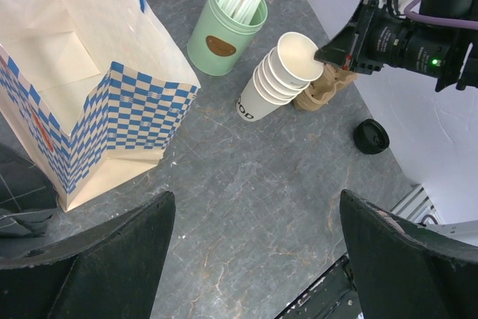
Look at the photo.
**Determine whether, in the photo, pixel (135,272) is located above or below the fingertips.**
In the photo, pixel (135,272) is below the fingertips.

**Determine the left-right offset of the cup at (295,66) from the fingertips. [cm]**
About 6.4 cm right.

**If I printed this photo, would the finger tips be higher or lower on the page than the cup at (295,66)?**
In the photo, the finger tips appear lower than the cup at (295,66).

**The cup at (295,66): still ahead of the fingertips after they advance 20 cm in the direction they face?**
yes

